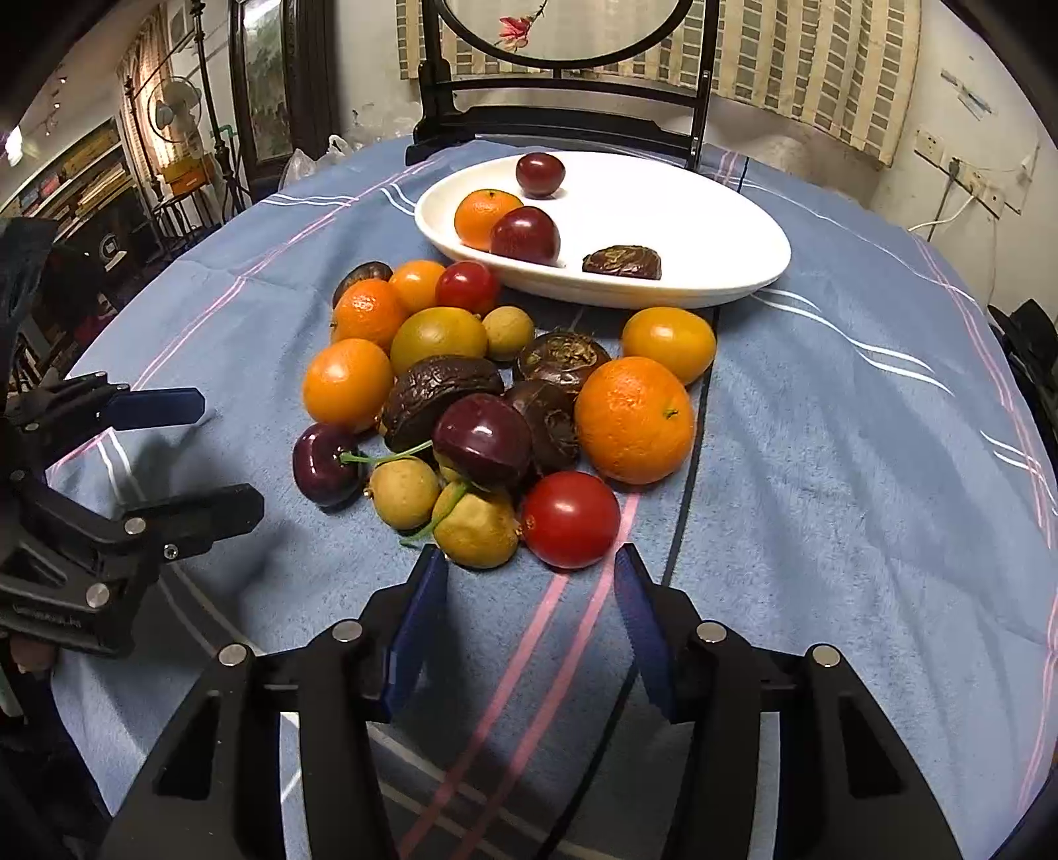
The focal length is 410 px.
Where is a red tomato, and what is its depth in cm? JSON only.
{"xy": [570, 520], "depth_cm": 11.3}
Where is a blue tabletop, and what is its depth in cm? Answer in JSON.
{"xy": [827, 464], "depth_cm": 14.2}
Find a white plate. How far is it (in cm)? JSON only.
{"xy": [695, 219], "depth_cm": 26.9}
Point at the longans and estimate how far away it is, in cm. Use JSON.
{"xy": [473, 530], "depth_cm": 11.4}
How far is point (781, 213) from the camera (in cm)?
32.8
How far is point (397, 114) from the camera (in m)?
0.85
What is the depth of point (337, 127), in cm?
108.8
